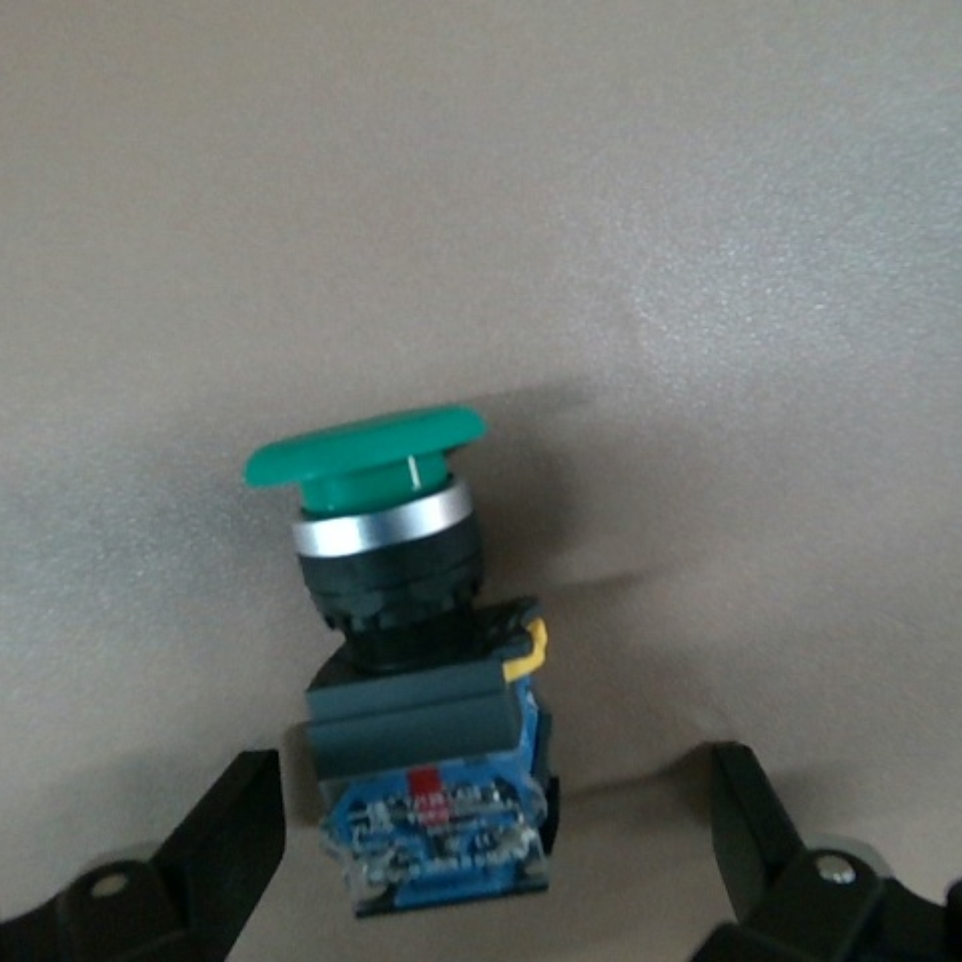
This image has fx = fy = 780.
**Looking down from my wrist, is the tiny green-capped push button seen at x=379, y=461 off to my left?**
yes

